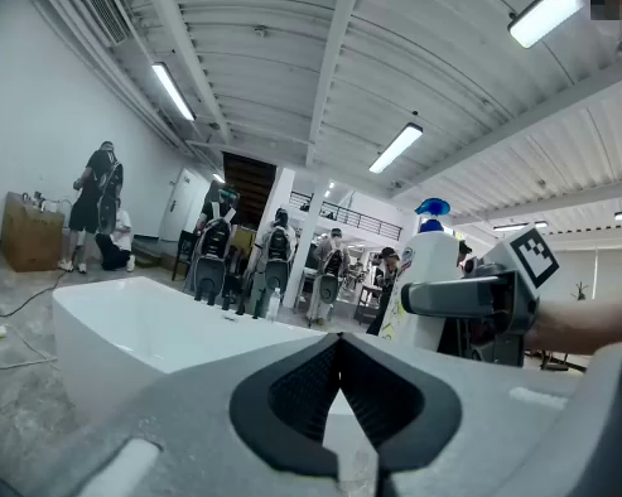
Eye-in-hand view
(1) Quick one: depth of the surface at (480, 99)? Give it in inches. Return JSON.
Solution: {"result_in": 43.6}
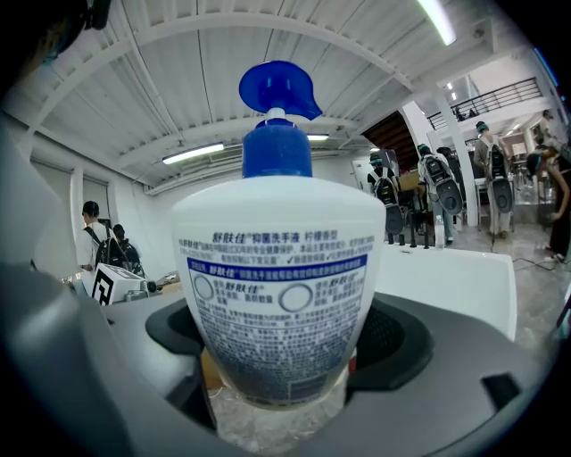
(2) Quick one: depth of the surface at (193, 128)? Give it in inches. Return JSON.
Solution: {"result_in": 70.1}
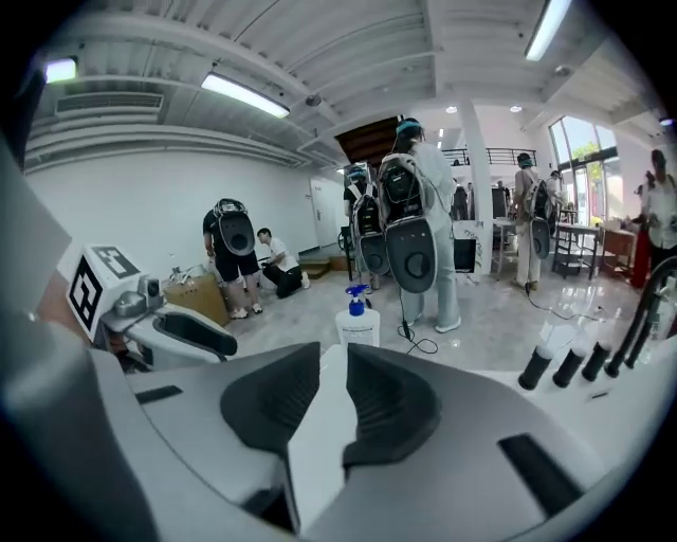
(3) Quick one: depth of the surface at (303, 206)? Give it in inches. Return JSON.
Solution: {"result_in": 161.4}
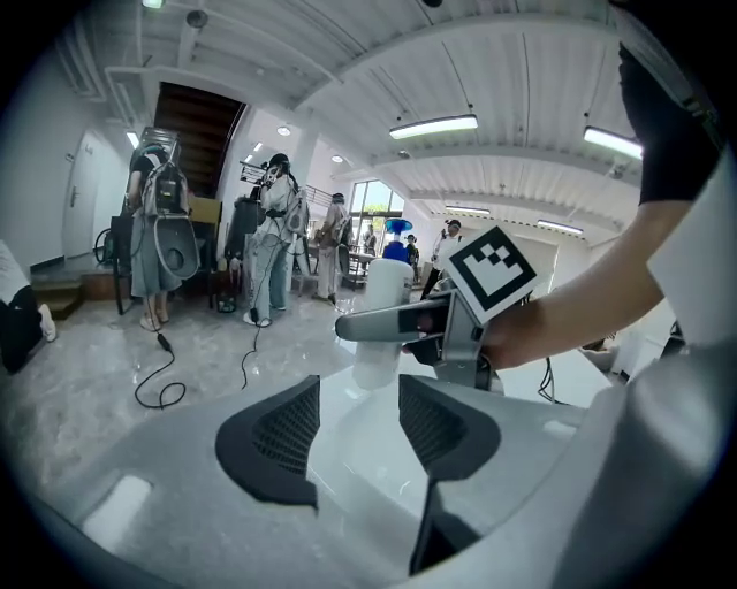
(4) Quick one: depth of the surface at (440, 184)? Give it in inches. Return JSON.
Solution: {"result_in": 150.8}
